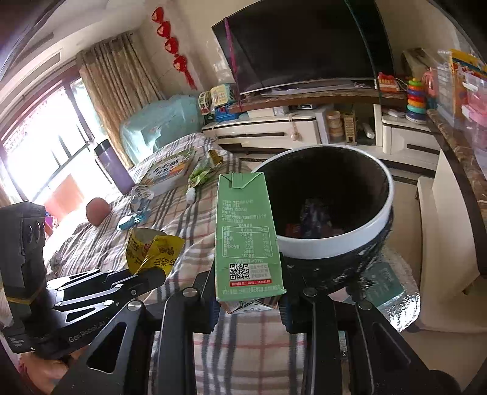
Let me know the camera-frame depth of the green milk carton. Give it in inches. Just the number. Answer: 3.9
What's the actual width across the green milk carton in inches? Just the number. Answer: 1.3
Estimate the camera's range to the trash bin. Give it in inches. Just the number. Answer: 5.9
